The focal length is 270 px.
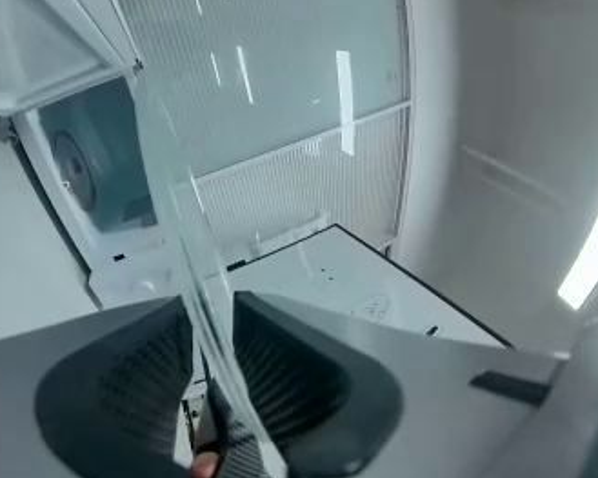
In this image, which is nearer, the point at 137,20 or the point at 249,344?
the point at 249,344

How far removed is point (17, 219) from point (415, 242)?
96.73 inches

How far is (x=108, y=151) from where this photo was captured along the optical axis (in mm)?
529

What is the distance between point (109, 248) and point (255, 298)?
17.65 inches

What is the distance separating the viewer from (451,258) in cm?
277.5

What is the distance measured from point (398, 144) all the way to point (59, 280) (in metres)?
1.73

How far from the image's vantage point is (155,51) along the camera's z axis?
2.368 feet

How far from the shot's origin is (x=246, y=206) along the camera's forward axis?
4.370 ft

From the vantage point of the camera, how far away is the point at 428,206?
2.13 m

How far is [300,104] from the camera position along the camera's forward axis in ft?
3.78

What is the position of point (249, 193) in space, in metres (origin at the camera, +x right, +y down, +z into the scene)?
(-0.228, -0.213, 1.298)

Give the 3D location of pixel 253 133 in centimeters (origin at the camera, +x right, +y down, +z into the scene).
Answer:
(-18.1, -45.1, 112.0)

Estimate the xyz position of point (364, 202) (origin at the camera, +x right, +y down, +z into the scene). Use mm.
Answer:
(405, -213, 1752)

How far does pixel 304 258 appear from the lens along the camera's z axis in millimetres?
1395

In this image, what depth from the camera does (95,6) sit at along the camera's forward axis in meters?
0.09

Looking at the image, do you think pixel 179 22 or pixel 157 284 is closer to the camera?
pixel 157 284

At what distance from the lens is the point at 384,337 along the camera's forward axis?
0.09 m

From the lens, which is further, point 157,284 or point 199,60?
point 199,60

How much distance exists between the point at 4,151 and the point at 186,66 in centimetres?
78.2

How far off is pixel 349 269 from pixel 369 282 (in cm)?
11.4

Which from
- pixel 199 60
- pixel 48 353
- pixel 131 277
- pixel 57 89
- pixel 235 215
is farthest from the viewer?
pixel 235 215

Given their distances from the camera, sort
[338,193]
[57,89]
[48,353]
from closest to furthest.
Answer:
[48,353] → [57,89] → [338,193]

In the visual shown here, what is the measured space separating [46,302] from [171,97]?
34.02 inches
